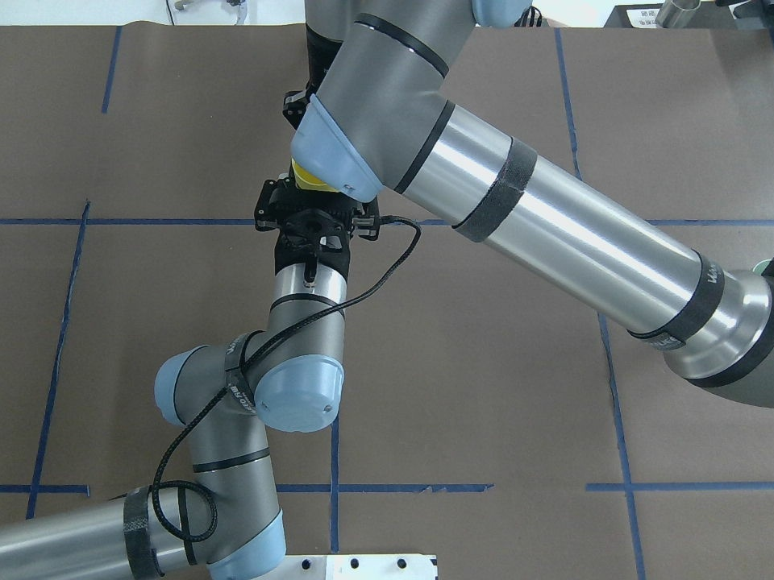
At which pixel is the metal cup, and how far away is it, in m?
(674, 14), 1.077 m
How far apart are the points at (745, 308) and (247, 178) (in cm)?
71.8
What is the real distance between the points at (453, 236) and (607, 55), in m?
0.472
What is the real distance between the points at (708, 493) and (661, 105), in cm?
63.8
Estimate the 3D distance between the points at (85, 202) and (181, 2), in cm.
55.7
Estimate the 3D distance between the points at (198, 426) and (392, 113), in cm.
33.9
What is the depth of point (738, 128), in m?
0.974
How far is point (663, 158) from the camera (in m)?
0.940
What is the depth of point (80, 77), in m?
0.990
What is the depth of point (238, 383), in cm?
51.6
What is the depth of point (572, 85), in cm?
99.3
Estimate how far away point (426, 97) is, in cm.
38.5
